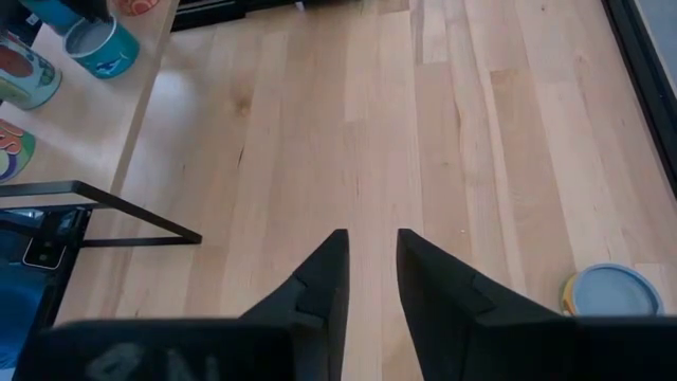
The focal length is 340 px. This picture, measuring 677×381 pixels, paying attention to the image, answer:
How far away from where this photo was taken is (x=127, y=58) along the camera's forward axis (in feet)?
1.209

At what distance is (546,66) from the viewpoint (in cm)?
42.2

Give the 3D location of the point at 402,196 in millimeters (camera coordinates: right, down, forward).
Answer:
(75, 9, 399)

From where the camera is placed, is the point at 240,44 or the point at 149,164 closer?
the point at 149,164

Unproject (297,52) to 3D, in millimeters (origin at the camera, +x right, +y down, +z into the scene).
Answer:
(-62, -210, 528)

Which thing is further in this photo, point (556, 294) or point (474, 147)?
point (474, 147)

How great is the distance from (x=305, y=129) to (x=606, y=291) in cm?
36.9

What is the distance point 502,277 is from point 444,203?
96 millimetres

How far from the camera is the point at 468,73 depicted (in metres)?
0.444

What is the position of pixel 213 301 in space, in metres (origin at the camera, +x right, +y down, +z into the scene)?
(-0.147, 0.133, 0.402)

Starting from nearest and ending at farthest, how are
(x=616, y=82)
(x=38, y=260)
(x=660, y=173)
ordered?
1. (x=660, y=173)
2. (x=616, y=82)
3. (x=38, y=260)

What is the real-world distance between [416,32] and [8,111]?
1.701 ft

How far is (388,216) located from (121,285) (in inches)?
13.95

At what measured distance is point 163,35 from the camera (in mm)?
392

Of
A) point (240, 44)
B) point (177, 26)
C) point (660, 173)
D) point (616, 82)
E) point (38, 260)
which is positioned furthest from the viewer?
point (177, 26)

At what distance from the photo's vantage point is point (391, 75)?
47.0 centimetres

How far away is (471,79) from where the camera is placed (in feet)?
1.440

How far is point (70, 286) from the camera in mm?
456

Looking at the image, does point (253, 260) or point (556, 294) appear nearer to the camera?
point (556, 294)

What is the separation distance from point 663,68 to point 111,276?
27.82 inches

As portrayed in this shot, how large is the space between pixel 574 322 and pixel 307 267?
0.051m

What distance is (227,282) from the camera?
40.7 centimetres

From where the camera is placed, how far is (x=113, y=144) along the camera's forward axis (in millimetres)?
332
